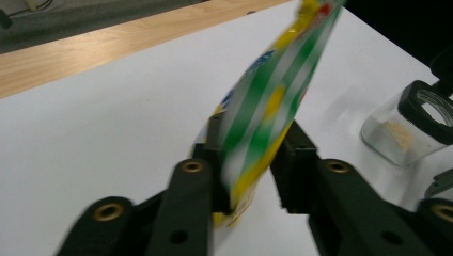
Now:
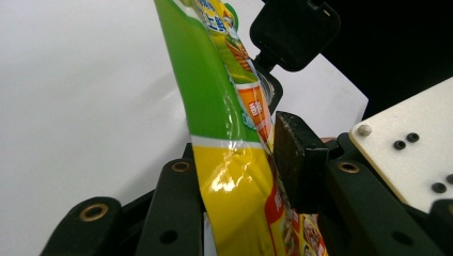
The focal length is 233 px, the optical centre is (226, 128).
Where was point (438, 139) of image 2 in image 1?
out of view
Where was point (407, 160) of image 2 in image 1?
out of view
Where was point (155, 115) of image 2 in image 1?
[337, 131]
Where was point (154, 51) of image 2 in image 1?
[322, 81]
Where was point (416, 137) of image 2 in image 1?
out of view
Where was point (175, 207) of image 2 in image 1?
on the gripper
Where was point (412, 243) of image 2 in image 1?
on the gripper
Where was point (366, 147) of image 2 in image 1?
out of view
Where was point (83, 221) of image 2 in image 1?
on the gripper
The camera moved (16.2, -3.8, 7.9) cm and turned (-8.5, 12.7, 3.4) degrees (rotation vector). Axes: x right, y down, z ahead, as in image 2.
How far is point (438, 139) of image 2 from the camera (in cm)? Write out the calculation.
Same point in image 1: out of view, so can't triangulate
Estimated depth ≈ 10.5 cm
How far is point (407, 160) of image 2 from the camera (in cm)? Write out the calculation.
Same point in image 1: out of view, so can't triangulate
Estimated depth ≈ 10.6 cm
